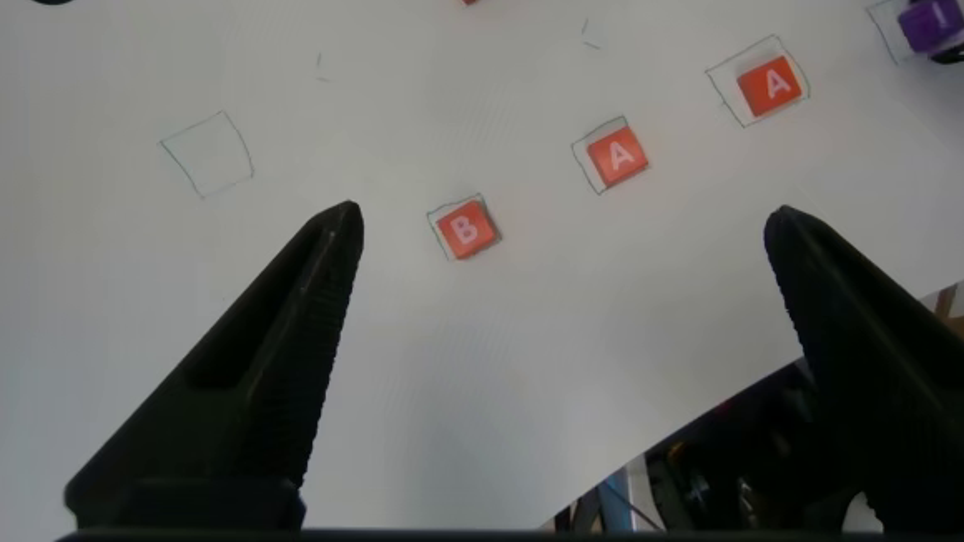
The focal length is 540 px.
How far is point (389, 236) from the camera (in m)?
0.369
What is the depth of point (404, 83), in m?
0.370
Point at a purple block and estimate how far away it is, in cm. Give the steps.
Location: (933, 19)
Edge pixels: (922, 0), (943, 42)
Size in the image = √((943 − 922)² + (42 − 0)²) = 47 px
Physical size ≈ 3.1 cm
Distance = focal length × physical size / size in the image = 540 × 3.1 / 47 = 35.6 cm
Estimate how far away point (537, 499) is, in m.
0.367
